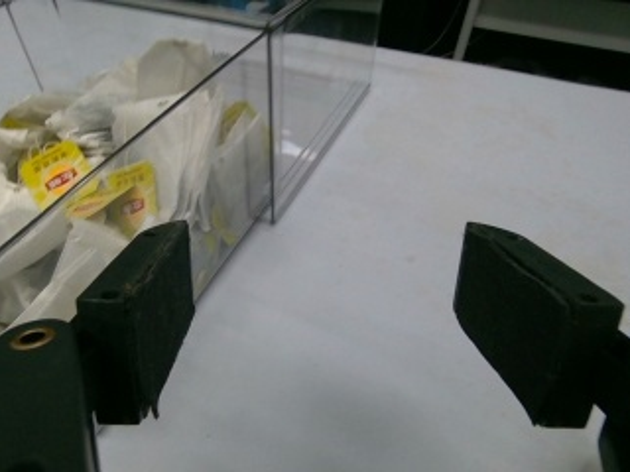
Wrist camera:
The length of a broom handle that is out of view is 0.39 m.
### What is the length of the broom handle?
The broom handle is 0.39 m long.

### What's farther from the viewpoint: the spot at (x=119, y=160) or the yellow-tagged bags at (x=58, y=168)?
The yellow-tagged bags at (x=58, y=168).

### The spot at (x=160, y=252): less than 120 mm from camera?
Yes.

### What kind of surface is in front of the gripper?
It is a plain, flat, whitish surface.

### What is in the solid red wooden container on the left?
The container is not red wood but clear, see-through plastic or glass, and it holds whitish packets with yellow tags.

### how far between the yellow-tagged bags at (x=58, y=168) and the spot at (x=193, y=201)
Approximately 69 mm.

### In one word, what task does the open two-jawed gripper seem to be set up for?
Grasping

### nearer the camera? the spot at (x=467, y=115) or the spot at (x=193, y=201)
The spot at (x=193, y=201).

